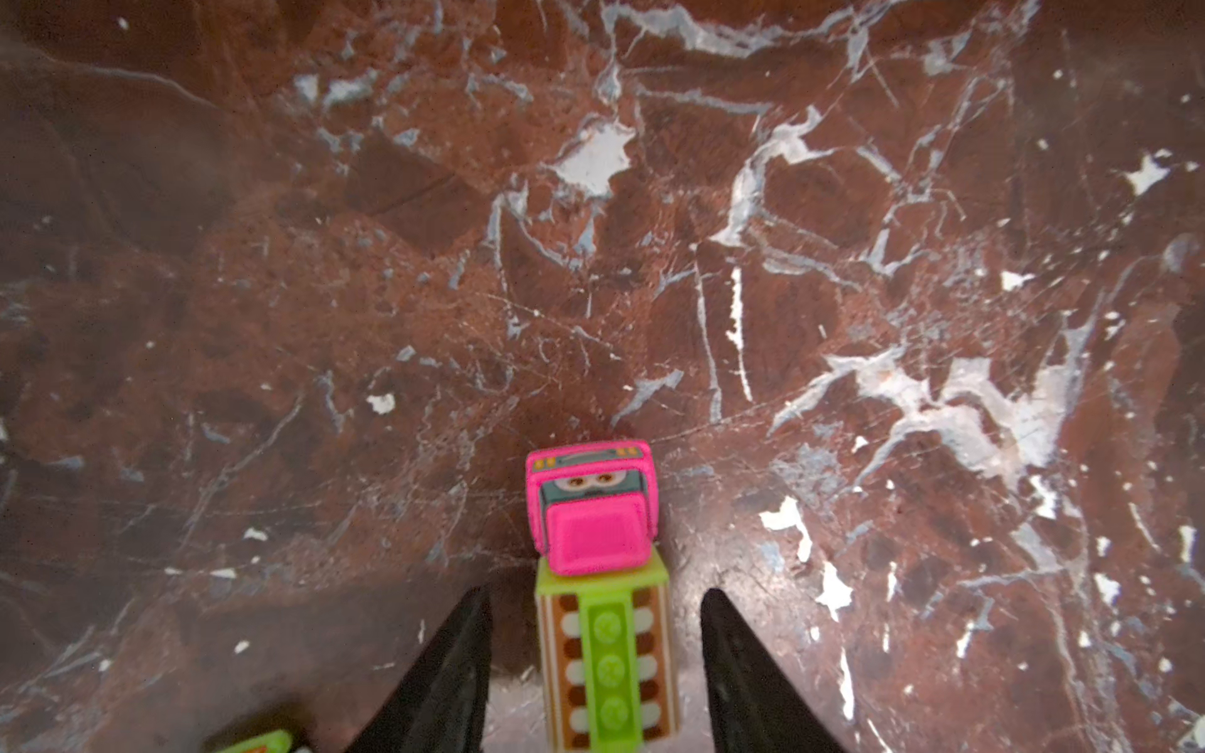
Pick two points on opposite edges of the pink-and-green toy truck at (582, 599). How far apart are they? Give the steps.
Real size ≈ 2.4 cm
Edges: (536, 604), (667, 592)
Size in the image = √((667 - 536)² + (604 - 592)²) = 132 px
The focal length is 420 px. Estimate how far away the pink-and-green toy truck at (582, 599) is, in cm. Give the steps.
Depth = focal length · real size / size in the image = 420 · 2.4 / 132 = 7.6 cm
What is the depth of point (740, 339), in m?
0.112
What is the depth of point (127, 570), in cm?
10.1
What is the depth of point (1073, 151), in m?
0.118
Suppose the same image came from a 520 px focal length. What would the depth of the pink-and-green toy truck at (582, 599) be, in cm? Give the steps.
Depth = focal length · real size / size in the image = 520 · 2.4 / 132 = 9.5 cm
